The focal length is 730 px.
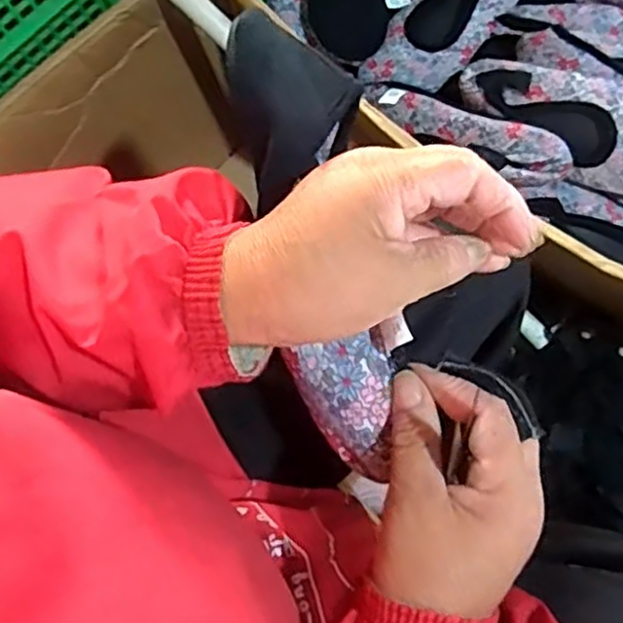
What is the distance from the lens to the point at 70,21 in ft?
2.287

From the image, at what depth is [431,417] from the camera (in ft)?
1.090

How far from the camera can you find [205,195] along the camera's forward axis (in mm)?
327

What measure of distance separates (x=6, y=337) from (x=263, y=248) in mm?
120

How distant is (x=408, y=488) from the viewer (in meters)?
0.314

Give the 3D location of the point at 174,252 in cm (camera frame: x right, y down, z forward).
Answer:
(-5.3, -2.4, 29.0)

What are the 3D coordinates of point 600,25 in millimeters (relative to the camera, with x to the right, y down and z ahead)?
(332, -329, 783)

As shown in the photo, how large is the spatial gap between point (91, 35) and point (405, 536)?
1.808 feet

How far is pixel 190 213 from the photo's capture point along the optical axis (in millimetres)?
315

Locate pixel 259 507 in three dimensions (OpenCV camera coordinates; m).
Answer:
(-0.027, 0.108, 0.425)

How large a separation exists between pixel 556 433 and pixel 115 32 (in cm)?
58.5

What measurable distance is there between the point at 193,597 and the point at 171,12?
567 millimetres

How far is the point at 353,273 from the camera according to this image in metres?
0.278

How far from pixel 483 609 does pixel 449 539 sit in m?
0.035

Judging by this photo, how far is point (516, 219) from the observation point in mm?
299

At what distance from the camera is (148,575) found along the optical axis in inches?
10.50

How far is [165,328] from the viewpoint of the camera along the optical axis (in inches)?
11.18

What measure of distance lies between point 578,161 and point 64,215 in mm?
562
